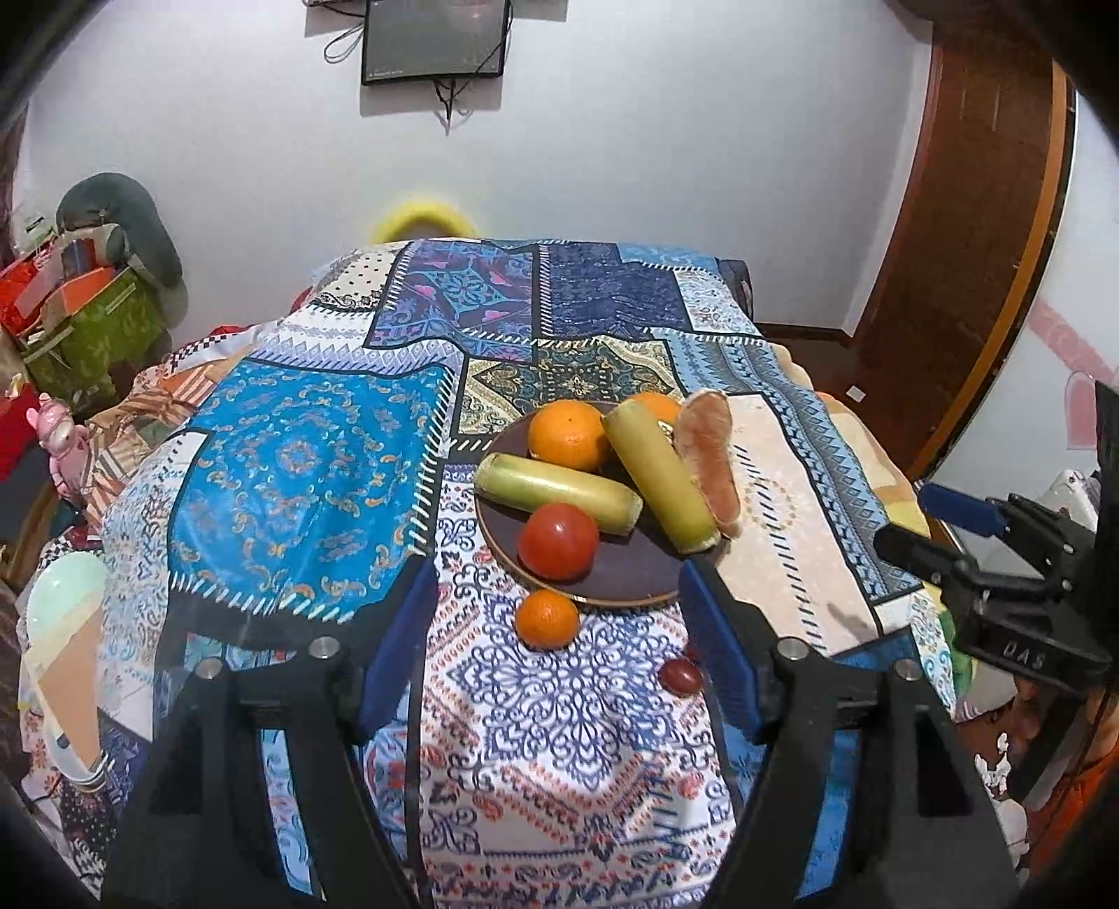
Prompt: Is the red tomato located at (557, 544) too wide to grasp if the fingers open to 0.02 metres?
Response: Yes.

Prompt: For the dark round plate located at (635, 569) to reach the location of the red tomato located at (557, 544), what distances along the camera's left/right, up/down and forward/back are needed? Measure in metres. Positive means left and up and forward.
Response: 0.052, 0.026, -0.035

